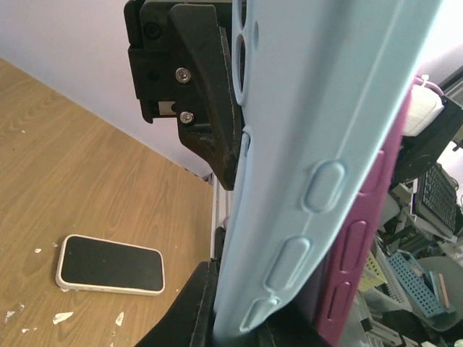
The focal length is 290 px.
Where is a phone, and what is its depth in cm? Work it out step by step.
Position in the image: (92, 264)
Opposite edges: (58, 260), (163, 269)
Size in the image = sqrt((163 - 58)^2 + (269 - 260)^2) = 105 px
True size: about 15.3 cm
Distance from the camera = focal length * true size / size in the image = 290 * 15.3 / 105 = 42.3 cm
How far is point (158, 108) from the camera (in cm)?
16.2
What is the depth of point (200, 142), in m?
0.135
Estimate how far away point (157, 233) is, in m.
0.513
